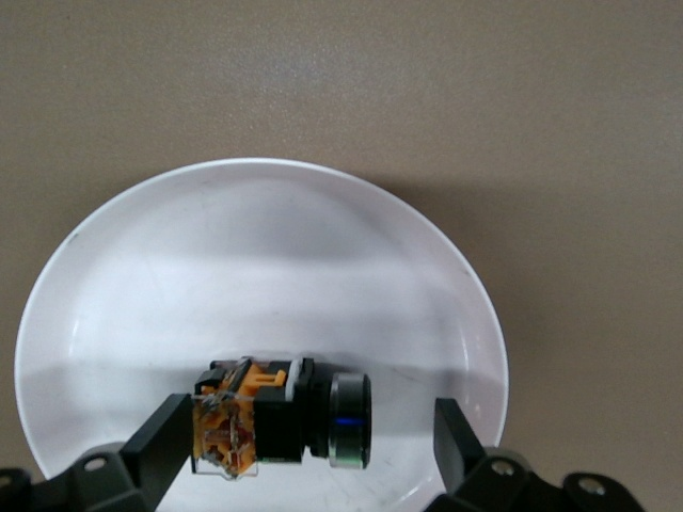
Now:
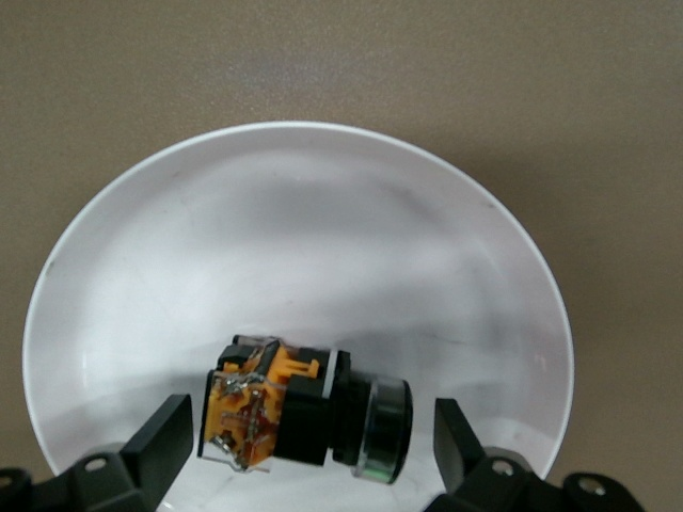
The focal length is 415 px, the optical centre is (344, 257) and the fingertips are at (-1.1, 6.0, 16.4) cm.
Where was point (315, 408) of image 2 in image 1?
[286, 407]
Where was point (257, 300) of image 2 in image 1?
[249, 306]
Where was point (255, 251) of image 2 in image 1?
[257, 262]
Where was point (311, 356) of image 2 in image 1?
[278, 368]
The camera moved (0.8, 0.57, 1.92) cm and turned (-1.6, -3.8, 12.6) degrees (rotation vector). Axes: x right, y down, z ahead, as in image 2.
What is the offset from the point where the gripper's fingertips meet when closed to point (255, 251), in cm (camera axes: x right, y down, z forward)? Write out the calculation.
In image 1: (257, 262)
Lens distortion: small
With the camera's turn undone = (257, 262) rotated by (1.6, 3.8, -12.6) degrees = (287, 266)
Shift in x = 287 - 255 = 32 px
Pixels from centre = 287 - 344 = -57 px
Depth = (focal length * move right - pixels from centre * move ahead) / shift = (415 * 0.8 - (-57) * 1.92) / 32 = (332 - (-109.44)) / 32 = 441.44 / 32 = 13.8 cm
Right of the camera = (x - centre x) * depth / focal length = (255 - 344) * 13.8 / 415 = -3.0 cm
Down from the camera = (y - centre y) * depth / focal length = (251 - 257) * 13.8 / 415 = -0.2 cm
From the fingertips = (right, down, depth) - fingertips = (-3.0, -0.2, 13.8) - (-1.1, 6.0, 16.4) = (-1.9, -6.2, -2.6) cm
Between the fingers? no
